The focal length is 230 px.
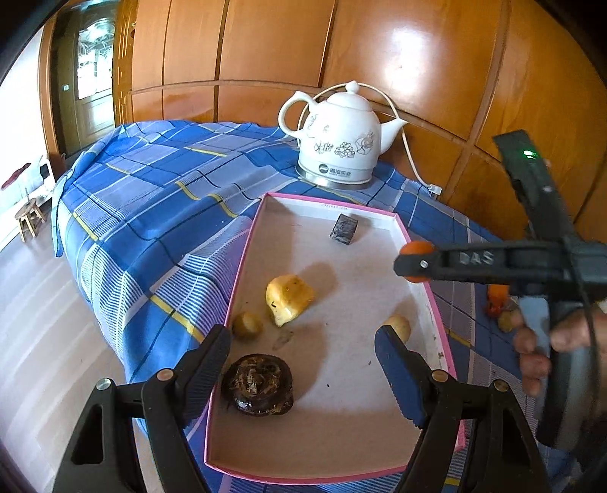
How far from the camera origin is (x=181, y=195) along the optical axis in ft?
1.02

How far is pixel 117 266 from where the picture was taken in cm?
21.0

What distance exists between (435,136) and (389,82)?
0.17 meters

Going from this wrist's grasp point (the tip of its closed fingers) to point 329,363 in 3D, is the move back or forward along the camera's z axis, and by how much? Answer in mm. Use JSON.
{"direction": "forward", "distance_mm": 50}

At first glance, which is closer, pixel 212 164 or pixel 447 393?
pixel 447 393

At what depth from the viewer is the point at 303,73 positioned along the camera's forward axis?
18.03 inches

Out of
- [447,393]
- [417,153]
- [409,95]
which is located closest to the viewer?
[447,393]

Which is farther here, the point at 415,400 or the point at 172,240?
the point at 172,240

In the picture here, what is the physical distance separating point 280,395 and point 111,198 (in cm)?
42.9

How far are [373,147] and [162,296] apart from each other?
386 millimetres

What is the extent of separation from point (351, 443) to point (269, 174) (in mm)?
406

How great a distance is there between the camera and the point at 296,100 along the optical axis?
35.1 centimetres

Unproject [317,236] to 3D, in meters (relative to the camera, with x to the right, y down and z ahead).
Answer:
(0.020, -0.035, 0.291)

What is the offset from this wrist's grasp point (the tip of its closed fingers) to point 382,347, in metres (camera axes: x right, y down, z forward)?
(0.039, 0.006, -0.027)

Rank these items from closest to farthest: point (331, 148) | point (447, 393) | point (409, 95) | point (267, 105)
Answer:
point (447, 393)
point (331, 148)
point (409, 95)
point (267, 105)

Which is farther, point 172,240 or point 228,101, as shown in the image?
point 228,101

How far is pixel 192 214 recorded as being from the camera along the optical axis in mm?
266

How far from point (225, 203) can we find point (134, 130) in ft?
2.01

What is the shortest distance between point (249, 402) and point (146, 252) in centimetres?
18.6

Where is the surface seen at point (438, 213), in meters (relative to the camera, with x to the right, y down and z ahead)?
(0.287, -0.107, 0.420)

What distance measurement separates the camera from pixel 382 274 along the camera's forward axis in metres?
0.26

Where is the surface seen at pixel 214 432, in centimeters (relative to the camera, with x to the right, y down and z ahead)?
(-5.7, 11.0, 11.7)

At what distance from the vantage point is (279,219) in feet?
1.00

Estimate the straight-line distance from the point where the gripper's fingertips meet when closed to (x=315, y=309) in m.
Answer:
0.09

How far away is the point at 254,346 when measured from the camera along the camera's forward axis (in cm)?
18.1

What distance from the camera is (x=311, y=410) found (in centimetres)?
15.1

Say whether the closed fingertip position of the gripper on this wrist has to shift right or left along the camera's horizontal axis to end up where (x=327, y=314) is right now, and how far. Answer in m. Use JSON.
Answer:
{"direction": "right", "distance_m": 0.024}
